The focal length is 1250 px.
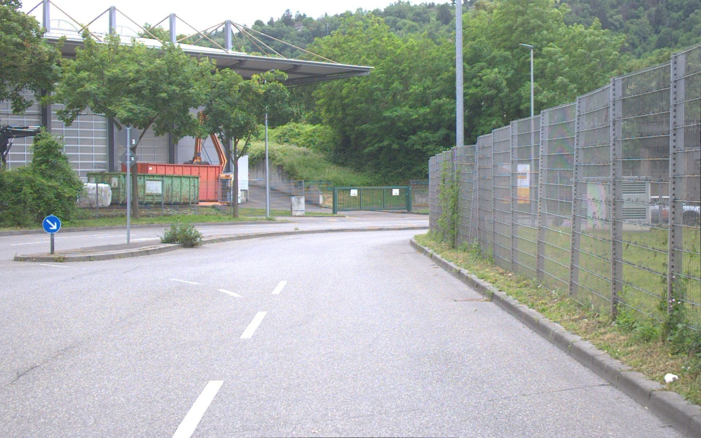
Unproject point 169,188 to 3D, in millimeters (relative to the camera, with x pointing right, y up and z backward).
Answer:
(-9980, 1451, -69757)

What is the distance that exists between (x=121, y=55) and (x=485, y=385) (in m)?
54.4

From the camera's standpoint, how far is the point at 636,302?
12.2m

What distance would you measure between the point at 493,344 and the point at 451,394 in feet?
10.5

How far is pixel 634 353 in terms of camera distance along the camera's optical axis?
34.9ft

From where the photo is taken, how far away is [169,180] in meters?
69.7

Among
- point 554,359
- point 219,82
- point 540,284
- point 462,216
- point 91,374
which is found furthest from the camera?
point 219,82

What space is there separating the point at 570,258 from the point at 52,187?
133 feet

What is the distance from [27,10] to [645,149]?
41018mm

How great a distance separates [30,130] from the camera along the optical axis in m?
62.8

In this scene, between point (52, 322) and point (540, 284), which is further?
point (540, 284)

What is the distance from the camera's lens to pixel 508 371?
10734mm

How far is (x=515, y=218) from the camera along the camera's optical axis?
21.3 metres

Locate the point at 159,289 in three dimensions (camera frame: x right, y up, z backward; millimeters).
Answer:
(-2925, -1161, -19343)

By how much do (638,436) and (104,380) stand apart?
4398mm

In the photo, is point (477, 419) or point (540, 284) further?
point (540, 284)

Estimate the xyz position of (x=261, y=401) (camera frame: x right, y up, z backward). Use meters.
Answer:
(-0.63, -1.37, -9.21)

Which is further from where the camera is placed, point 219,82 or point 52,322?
point 219,82

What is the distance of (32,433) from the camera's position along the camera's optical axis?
7.85 m

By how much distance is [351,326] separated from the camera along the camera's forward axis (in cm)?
1421

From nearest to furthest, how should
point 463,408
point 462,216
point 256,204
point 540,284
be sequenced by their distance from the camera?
point 463,408, point 540,284, point 462,216, point 256,204

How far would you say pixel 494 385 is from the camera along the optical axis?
1005 cm

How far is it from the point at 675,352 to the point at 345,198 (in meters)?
65.5
